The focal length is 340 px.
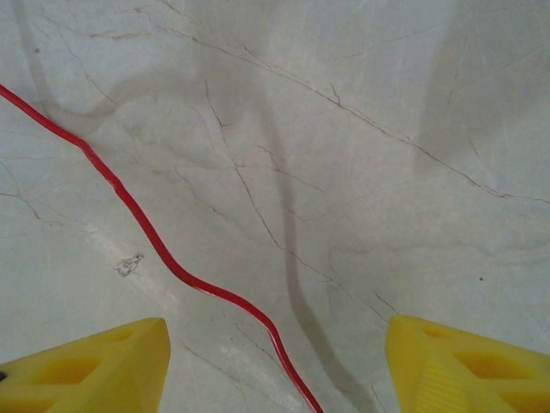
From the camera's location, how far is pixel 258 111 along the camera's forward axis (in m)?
0.113

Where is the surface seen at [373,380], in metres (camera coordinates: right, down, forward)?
(0.035, 0.059, 0.114)

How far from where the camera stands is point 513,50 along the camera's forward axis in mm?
104

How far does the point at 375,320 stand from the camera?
0.113 meters

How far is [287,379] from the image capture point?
0.383ft

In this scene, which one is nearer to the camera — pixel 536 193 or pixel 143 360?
pixel 143 360

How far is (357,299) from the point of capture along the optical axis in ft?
0.371

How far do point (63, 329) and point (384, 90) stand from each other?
14.1 centimetres

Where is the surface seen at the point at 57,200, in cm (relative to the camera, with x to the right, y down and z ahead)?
(-7.7, -0.3, 12.1)

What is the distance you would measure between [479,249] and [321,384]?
0.069 m

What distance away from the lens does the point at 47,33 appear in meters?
0.118

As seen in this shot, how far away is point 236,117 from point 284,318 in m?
0.070

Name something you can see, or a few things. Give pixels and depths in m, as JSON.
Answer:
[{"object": "marble-patterned bench", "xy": [387, 172], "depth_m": 0.110}]

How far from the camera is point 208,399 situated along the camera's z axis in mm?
120

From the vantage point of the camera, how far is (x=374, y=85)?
10.9 centimetres

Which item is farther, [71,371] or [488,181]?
[488,181]

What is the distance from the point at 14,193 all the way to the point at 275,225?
0.097m
